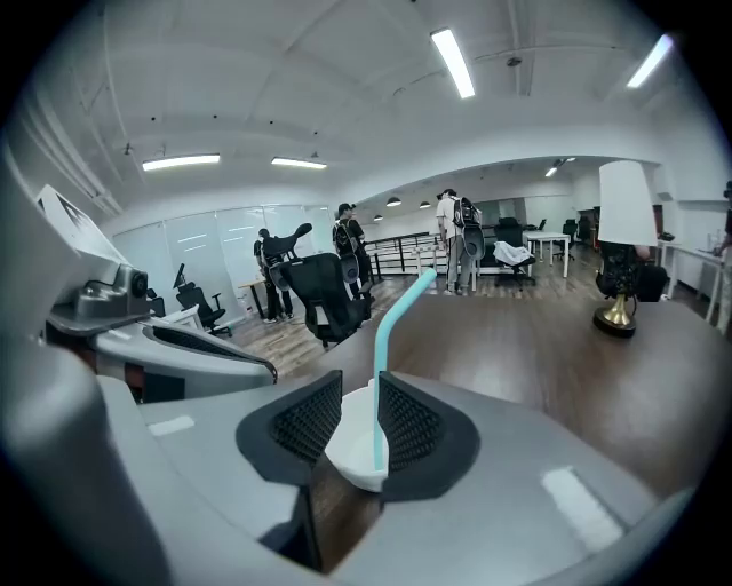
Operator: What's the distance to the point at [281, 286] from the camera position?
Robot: 255cm
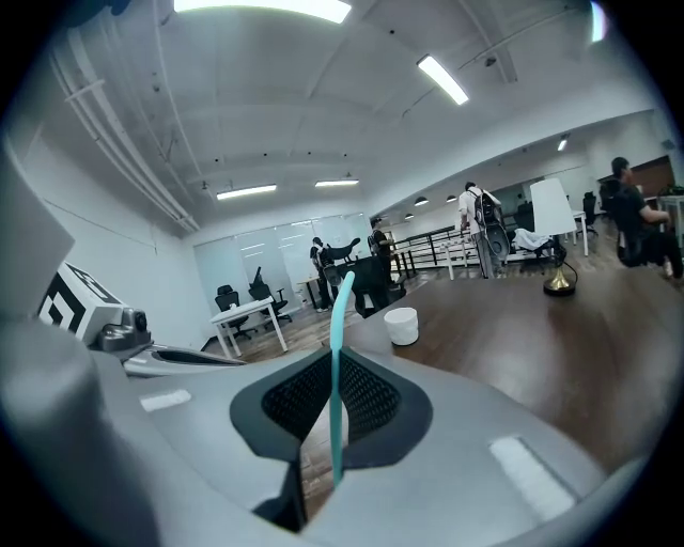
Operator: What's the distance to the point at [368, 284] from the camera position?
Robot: 154cm
